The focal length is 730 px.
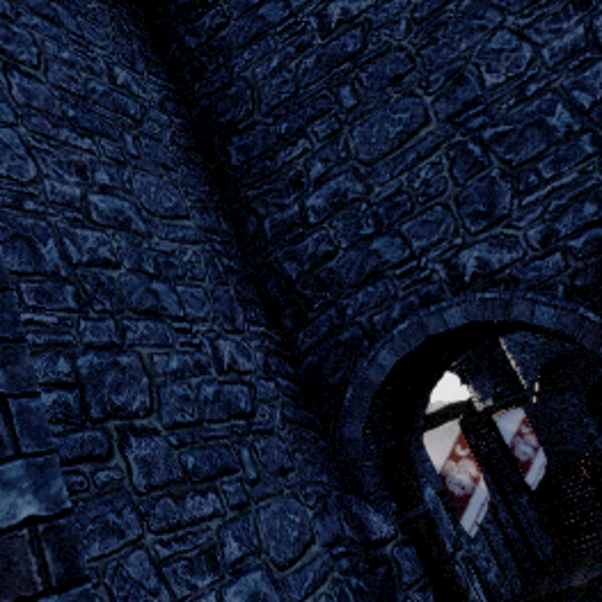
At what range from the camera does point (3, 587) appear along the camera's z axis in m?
1.98

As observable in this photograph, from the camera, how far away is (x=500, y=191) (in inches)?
302

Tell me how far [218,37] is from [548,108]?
4329 mm

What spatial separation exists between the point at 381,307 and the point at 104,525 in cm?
420

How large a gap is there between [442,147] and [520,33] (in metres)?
1.41

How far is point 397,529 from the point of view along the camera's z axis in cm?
823

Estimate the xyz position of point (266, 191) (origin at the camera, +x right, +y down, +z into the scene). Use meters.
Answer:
(-0.45, -1.39, 8.91)

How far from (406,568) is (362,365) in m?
2.09

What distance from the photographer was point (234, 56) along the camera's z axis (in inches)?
364

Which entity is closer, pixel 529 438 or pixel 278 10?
pixel 278 10

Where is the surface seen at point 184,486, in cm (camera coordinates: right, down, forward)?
(-93, 140, 576)

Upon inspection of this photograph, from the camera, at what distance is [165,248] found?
7223 millimetres

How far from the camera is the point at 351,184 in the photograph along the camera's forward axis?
27.6ft

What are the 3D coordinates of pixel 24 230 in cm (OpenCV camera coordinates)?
(-216, -57, 547)

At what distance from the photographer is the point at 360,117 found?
841cm

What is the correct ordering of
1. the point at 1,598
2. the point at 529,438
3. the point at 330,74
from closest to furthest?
the point at 1,598
the point at 330,74
the point at 529,438

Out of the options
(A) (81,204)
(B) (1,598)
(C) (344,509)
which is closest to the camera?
(B) (1,598)

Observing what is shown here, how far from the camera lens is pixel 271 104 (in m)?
8.96

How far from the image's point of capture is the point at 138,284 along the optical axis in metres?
6.49

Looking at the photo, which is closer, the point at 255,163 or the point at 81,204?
the point at 81,204

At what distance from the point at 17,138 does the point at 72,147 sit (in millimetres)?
719

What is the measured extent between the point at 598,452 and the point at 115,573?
1393 inches
